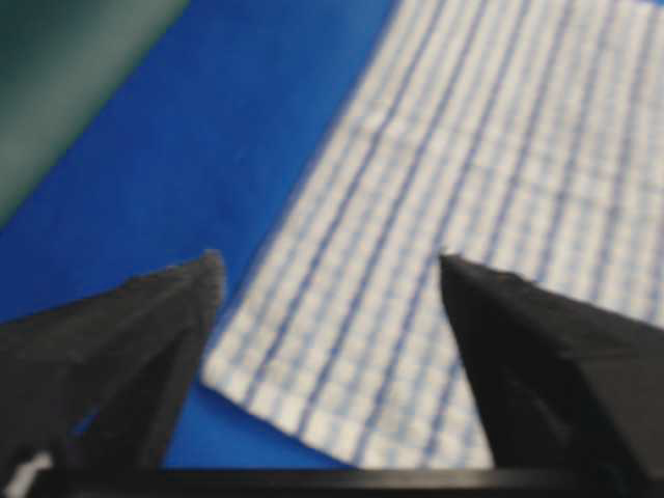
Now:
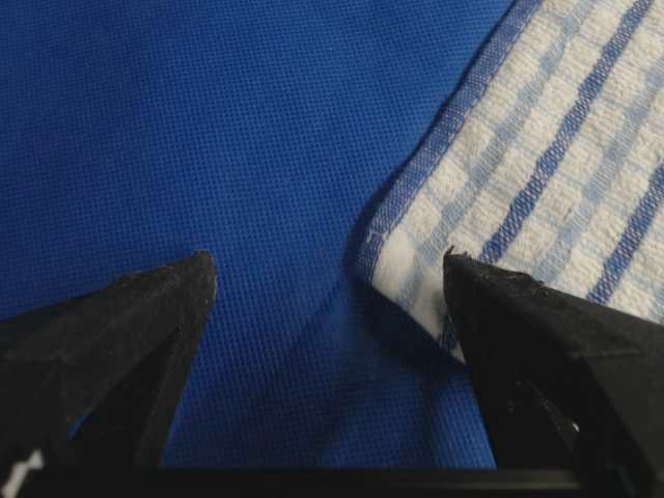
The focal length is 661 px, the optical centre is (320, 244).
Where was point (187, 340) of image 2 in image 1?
on the gripper
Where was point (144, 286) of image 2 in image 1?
on the gripper
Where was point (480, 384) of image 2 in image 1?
on the gripper
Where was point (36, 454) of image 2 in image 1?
on the gripper
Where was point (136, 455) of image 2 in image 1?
on the gripper
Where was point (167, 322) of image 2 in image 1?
on the gripper
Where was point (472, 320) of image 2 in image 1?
on the gripper
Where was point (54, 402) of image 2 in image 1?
on the gripper
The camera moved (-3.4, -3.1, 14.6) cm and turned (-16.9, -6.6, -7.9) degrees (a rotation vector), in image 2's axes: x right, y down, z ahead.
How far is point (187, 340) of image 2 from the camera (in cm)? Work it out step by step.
Same point in image 1: it moves with the camera, so can't triangulate
Depth ≈ 14.6 cm
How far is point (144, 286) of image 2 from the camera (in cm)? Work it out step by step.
Same point in image 1: it moves with the camera, so can't triangulate
Depth ≈ 13.0 cm
